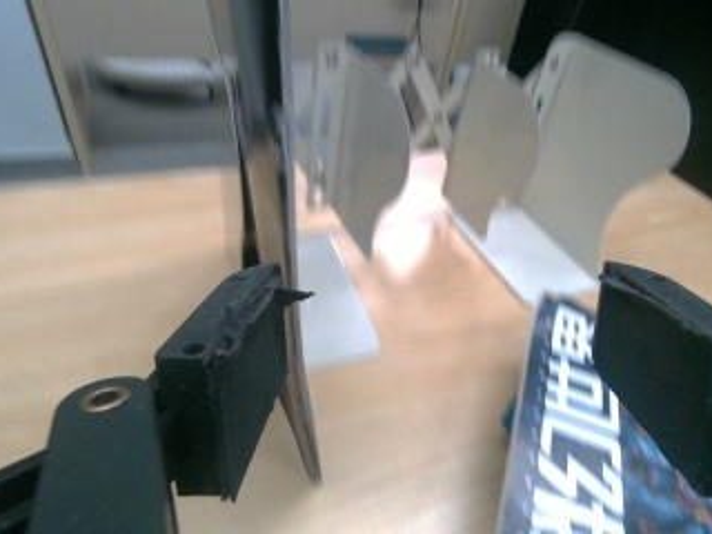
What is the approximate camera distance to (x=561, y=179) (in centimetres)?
43.4

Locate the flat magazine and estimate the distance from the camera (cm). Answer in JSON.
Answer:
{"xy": [568, 468], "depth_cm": 22.0}

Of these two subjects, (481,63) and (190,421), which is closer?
(190,421)

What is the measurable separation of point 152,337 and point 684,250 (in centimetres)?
50.6

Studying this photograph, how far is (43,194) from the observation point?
417mm

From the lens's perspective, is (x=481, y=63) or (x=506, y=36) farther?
(x=506, y=36)

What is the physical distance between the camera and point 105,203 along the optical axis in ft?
1.368

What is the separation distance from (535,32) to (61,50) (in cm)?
132.3

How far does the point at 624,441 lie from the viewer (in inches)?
9.17

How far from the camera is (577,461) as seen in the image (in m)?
0.223

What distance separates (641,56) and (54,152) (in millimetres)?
1724

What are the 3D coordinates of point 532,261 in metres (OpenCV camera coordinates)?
(0.161, -0.005, 0.427)

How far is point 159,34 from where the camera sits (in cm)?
134.1

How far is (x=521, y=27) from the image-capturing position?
1432mm

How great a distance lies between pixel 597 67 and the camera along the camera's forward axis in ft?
1.255

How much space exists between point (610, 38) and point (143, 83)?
165.0cm

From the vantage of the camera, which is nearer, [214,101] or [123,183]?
[123,183]

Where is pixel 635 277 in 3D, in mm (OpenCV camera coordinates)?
(52, 2, 85)
